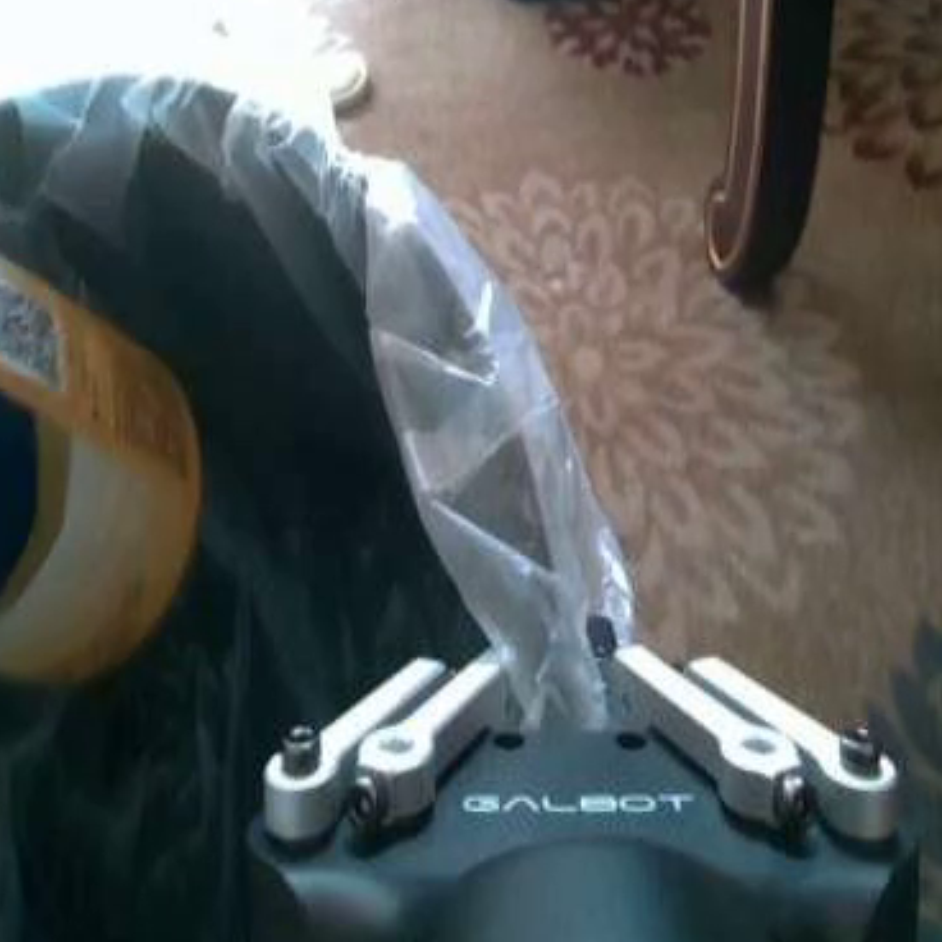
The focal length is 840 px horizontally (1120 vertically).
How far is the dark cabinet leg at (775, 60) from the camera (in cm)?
61.6
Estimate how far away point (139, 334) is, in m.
0.218
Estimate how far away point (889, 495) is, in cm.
61.3
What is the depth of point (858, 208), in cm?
81.6
